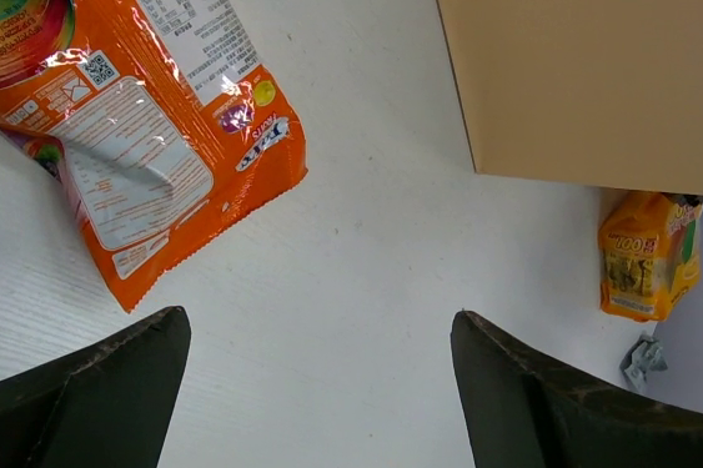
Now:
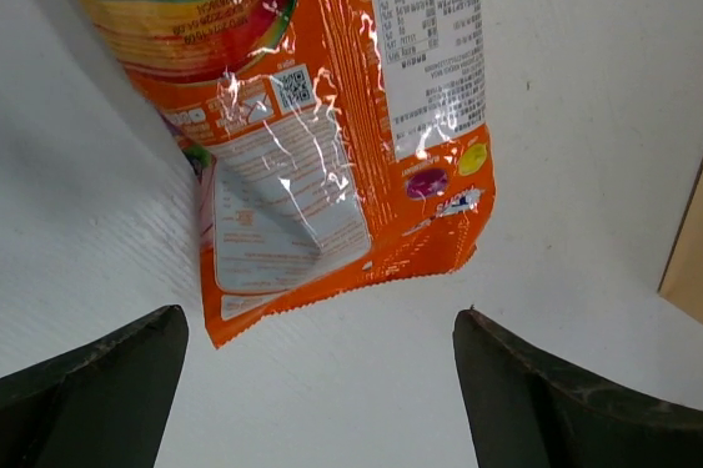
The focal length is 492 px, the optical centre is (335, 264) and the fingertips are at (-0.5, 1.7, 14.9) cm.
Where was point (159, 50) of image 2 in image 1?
out of view
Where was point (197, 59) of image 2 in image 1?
[14, 63]
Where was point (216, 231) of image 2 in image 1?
[86, 204]
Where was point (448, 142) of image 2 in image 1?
[239, 84]
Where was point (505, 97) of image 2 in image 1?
[275, 50]
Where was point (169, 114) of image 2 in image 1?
[8, 116]
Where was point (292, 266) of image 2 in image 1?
[157, 207]
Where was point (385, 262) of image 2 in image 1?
[238, 200]
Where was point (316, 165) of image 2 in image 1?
[140, 122]
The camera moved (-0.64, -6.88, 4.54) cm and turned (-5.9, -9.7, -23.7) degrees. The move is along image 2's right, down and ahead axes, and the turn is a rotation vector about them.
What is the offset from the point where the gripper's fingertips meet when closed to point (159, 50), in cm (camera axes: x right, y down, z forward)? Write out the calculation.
In image 1: out of view, so can't triangulate
Estimated depth ≈ 13.1 cm
Right of the camera = (x − centre x) × depth / focal length = (159 − 335) × 13.1 / 492 = -4.7 cm
Down from the camera = (y − centre y) × depth / focal length = (50 − 264) × 13.1 / 492 = -5.7 cm
From the fingertips = (right, down, depth) − fingertips = (-4.7, -5.7, 13.1) − (-0.5, 1.7, 14.9) = (-4.2, -7.4, -1.8) cm
Would closing now pinch that exact spot? no
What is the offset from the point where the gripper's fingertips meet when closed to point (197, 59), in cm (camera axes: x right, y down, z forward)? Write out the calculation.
In image 1: (14, 63)
Lens distortion: small
With the camera's turn undone = (14, 63) rotated by (5.9, 9.7, 23.7) degrees = (217, -76)
Disparity in y = -76 − 59 = -135 px
Pixels from centre = -76 − 264 = -340 px
Depth = (focal length × move down − pixels from centre × move ahead) / disparity = (492 × (-6.88) − (-340) × 4.54) / (-135) = (-3384.96 − (-1543.6)) / (-135) = -1841.36 / (-135) = 13.6 cm
Right of the camera = (x − centre x) × depth / focal length = (197 − 335) × 13.6 / 492 = -3.8 cm
Down from the camera = (y − centre y) × depth / focal length = (59 − 264) × 13.6 / 492 = -5.7 cm
From the fingertips = (right, down, depth) − fingertips = (-3.8, -5.7, 13.6) − (-0.5, 1.7, 14.9) = (-3.3, -7.4, -1.3) cm
Would closing now pinch that exact spot? no
